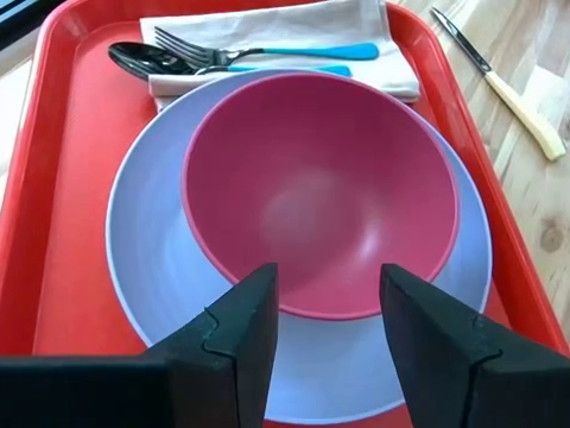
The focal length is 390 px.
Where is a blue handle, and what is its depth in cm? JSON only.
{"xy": [363, 51], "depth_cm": 37.2}
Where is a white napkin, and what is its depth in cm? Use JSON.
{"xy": [333, 23], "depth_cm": 37.7}
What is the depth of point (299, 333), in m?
0.247
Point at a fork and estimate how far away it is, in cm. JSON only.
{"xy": [203, 57], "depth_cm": 33.4}
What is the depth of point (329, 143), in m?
0.263
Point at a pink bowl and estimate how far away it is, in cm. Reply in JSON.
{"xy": [318, 188], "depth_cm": 27.4}
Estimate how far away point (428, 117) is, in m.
0.358
